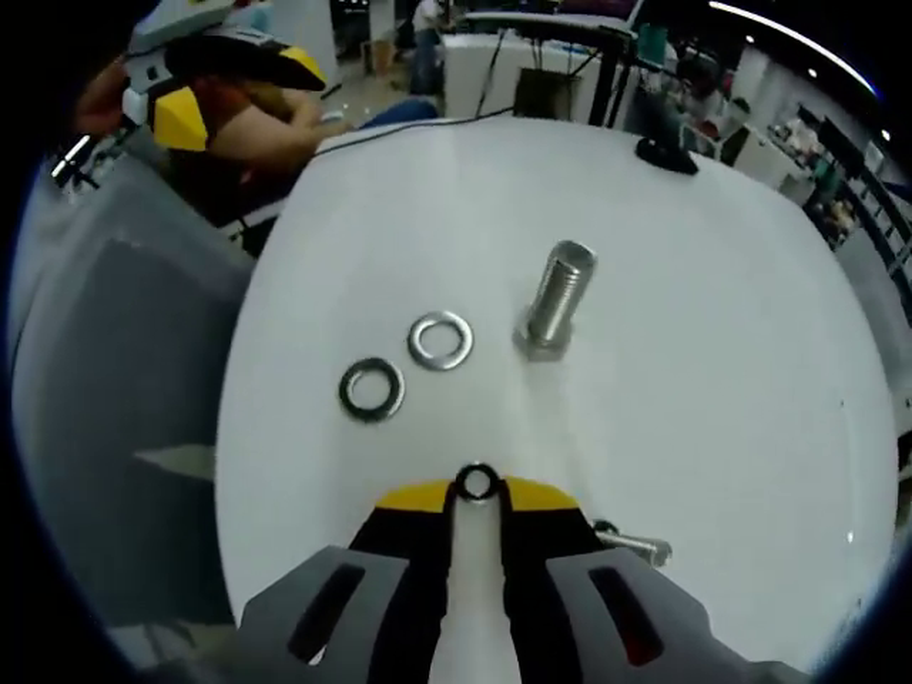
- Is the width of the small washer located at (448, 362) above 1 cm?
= yes
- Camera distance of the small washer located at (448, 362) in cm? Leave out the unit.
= 15.8
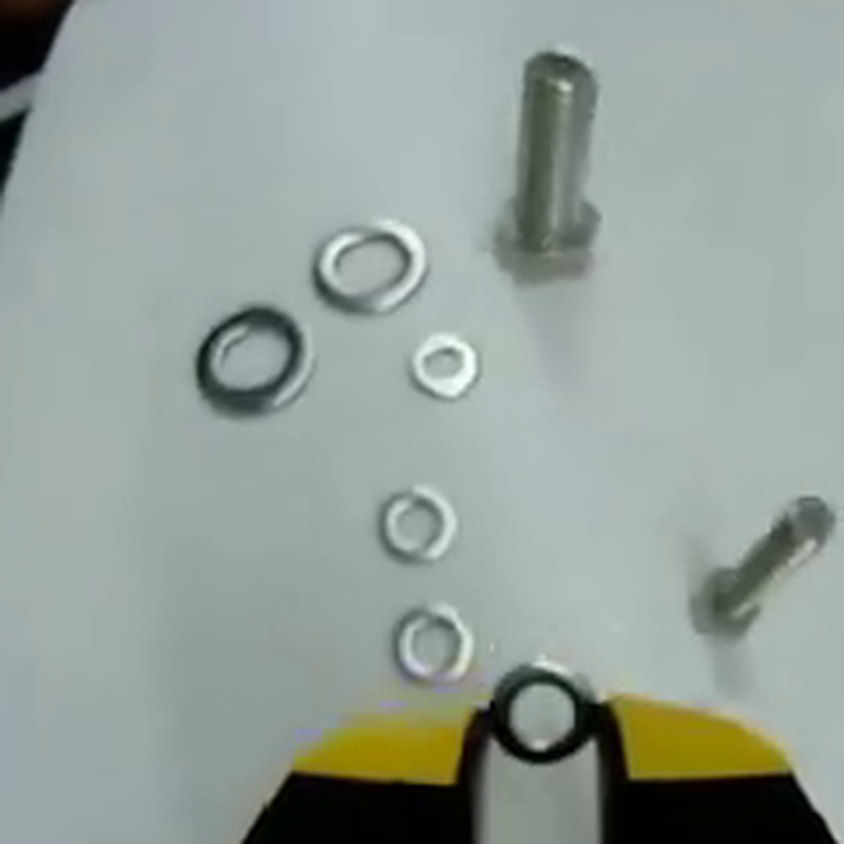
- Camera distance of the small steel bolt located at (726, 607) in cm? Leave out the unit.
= 16.2
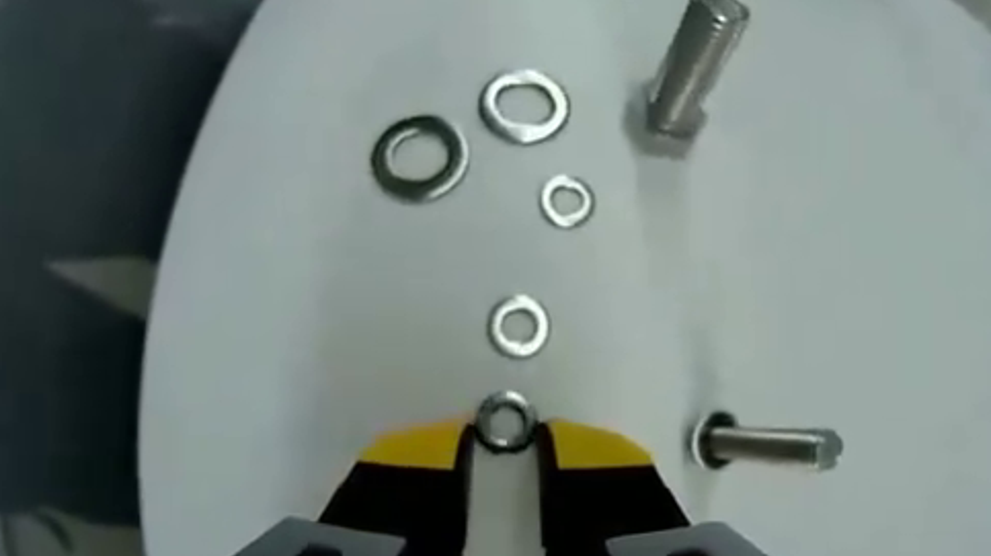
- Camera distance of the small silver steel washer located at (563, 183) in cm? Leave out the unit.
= 15.3
